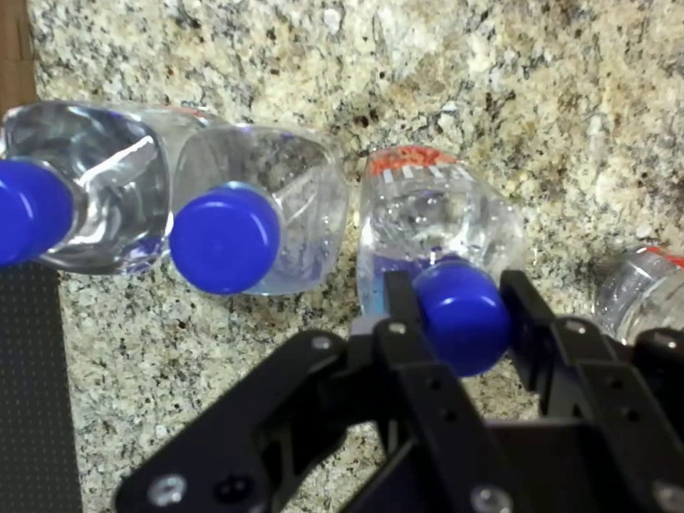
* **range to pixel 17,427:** 139 centimetres
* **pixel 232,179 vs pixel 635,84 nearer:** Pixel 232,179
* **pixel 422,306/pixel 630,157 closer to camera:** Pixel 422,306
